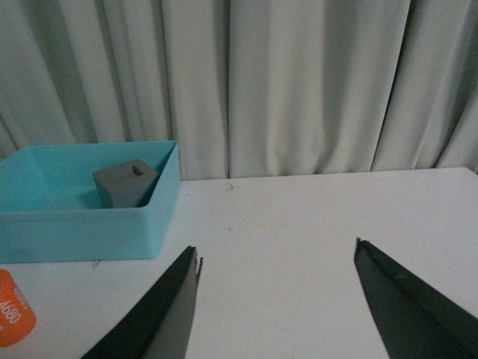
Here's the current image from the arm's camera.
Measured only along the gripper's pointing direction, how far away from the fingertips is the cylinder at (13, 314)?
0.138 metres
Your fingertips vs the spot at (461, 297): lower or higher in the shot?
higher
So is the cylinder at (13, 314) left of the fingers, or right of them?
left
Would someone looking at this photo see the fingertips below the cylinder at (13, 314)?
no
